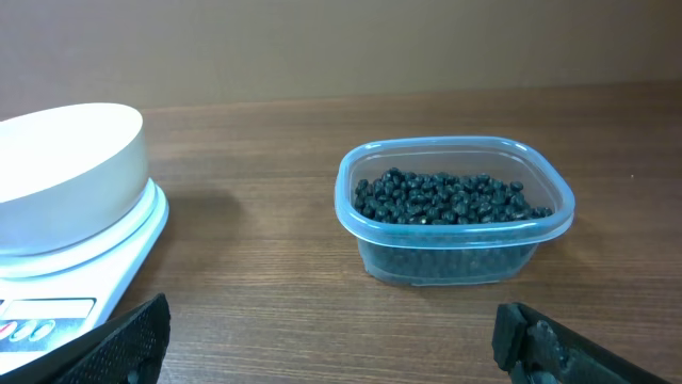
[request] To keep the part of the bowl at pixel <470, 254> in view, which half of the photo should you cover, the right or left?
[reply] Left.
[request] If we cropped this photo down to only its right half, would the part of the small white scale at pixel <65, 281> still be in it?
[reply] No.
